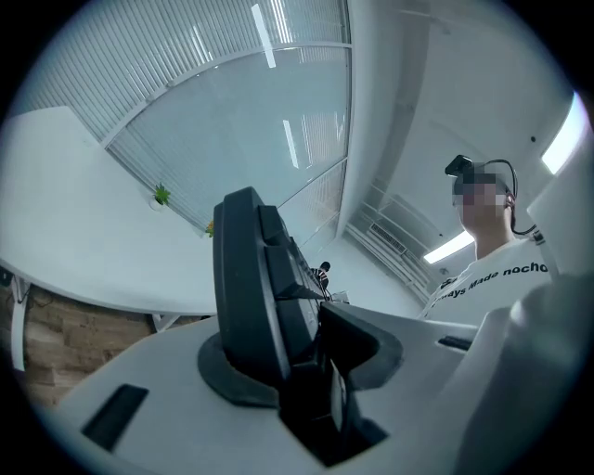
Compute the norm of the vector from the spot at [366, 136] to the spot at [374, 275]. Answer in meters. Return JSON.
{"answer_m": 2.52}
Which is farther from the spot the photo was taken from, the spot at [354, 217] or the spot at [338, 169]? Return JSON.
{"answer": "spot at [354, 217]"}
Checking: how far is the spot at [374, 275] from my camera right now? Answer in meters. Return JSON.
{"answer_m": 2.64}
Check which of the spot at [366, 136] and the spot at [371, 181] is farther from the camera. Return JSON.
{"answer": "spot at [371, 181]"}
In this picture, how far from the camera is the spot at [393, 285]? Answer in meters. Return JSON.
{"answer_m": 2.50}
